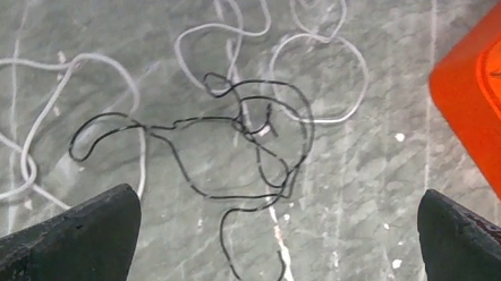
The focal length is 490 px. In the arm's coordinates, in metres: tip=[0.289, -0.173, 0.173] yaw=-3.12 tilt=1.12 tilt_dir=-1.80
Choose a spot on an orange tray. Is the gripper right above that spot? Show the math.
Orange tray: at (481, 151)
Going straight down, the gripper lands at: (164, 205)
Gap right in the image ~ 0.243 m
Gap up in the image ~ 0.049 m
Image right, in the arm's axes = (cos(yaw), sin(yaw)) = (cos(-3.12), sin(-3.12)) = (-1.000, -0.022)
Image up, in the arm's axes = (-sin(yaw), cos(yaw)) = (0.022, -1.000)
Move = gap right * image right + gap up * image up = 0.243 * (-1.000, -0.022) + 0.049 * (0.022, -1.000) = (-0.242, -0.054) m
New position = tip + move = (0.289, -0.173) + (-0.242, -0.054) = (0.047, -0.227) m
Distance to move = sqrt((-0.242)**2 + (-0.054)**2) = 0.248 m
Lined up (within 0.02 m)? 0.248 >= 0.02, so no
